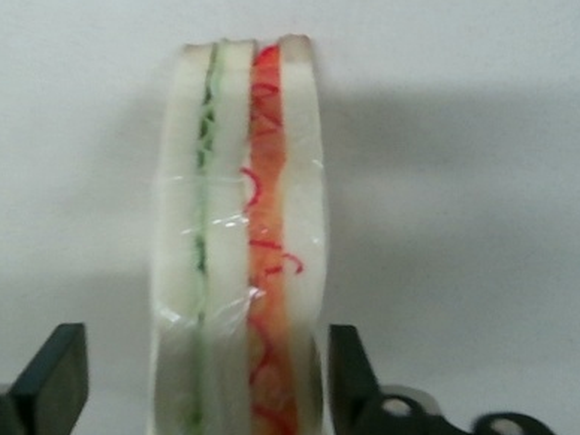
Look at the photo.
* **fingertips to the tray @ column 523, row 81 along approach axis (cm):** 6.4
* **vertical error from the gripper axis to the tray @ column 523, row 81, wrist view (cm):** up: 7.2
* **end effector lateral offset to the tray @ column 523, row 81 (cm):** right: 11.3
